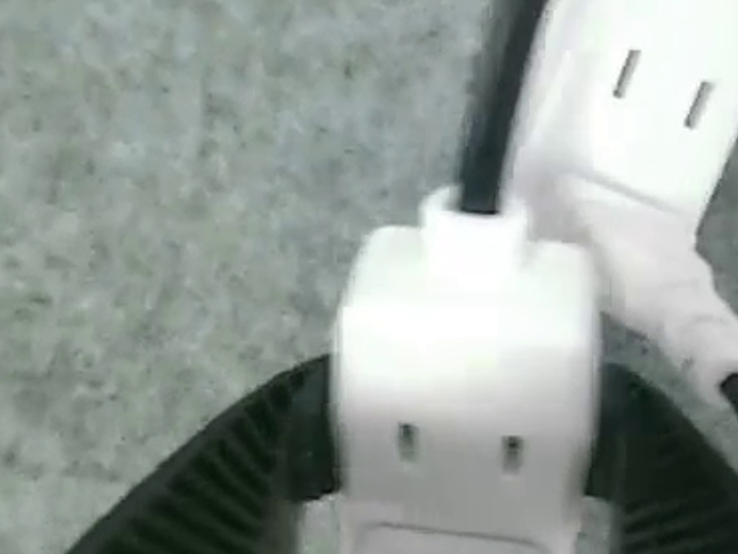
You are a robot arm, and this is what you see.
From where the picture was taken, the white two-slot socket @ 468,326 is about 10.3 cm away.
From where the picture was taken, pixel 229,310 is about 14.6 cm away.
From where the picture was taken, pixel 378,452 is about 11.2 cm away.
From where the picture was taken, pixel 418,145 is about 14.5 cm away.
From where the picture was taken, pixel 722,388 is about 10.2 cm away.
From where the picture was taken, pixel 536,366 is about 10.3 cm away.
